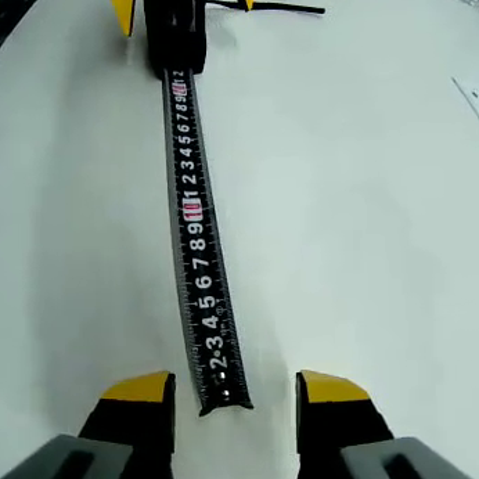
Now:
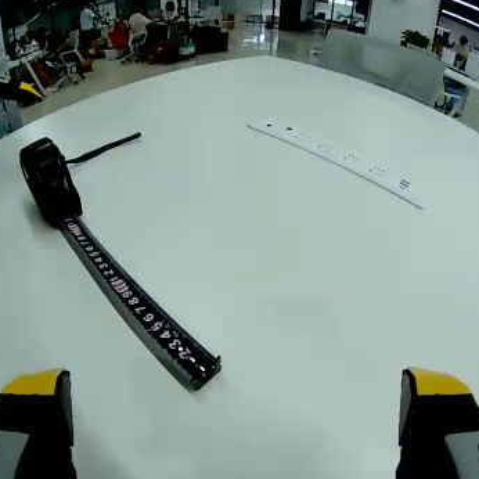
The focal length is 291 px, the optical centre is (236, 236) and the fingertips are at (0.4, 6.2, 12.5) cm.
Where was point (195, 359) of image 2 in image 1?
[225, 378]
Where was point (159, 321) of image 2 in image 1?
[214, 297]
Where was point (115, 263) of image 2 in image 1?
[204, 168]
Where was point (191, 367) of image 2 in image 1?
[214, 388]
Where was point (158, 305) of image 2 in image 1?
[224, 268]
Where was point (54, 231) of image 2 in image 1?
[154, 81]
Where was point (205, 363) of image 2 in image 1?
[233, 391]
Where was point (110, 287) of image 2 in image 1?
[178, 205]
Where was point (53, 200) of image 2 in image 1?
[167, 40]
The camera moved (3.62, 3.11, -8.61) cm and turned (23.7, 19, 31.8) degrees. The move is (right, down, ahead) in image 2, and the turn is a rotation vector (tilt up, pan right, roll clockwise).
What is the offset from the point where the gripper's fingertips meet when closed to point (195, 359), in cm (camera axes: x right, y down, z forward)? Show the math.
Same point in image 1: (225, 378)
Lens distortion: significant, but it mostly cancels in the depth
Without the rotation = (225, 378) rotated by (-23.7, -19, -31.8) degrees = (259, 586)
Parallax in y = 586 − 359 = 227 px
Pixels from centre = 586 − 236 = 350 px
Depth = (focal length × move down − pixels from centre × move ahead) / parallax = (291 × 3.11 − 350 × (-8.61)) / 227 = (905.01 − (-3013.5)) / 227 = 3918.51 / 227 = 17.3 cm
Right of the camera ≈ -2.6 cm
Down from the camera ≈ 7.9 cm
Offset = (right, down, depth) − fingertips = (-2.6, 7.9, 17.3) − (0.4, 6.2, 12.5) = (-3.0, 1.7, 4.8) cm
Between the fingers? no
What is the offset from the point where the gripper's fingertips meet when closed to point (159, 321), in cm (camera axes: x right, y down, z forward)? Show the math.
Same point in image 1: (214, 297)
Lens distortion: small
Without the rotation = (214, 297) rotated by (-23.7, -19, -31.8) degrees = (186, 482)
Parallax in y = 482 − 321 = 161 px
Pixels from centre = 482 − 236 = 246 px
Depth = (focal length × move down − pixels from centre × move ahead) / parallax = (291 × 3.11 − 246 × (-8.61)) / 161 = (905.01 − (-2118.06)) / 161 = 3023.07 / 161 = 18.8 cm
Right of the camera ≈ -5.2 cm
Down from the camera ≈ 5.9 cm
Offset = (right, down, depth) − fingertips = (-5.2, 5.9, 18.8) − (0.4, 6.2, 12.5) = (-5.6, -0.3, 6.3) cm
Between the fingers? no
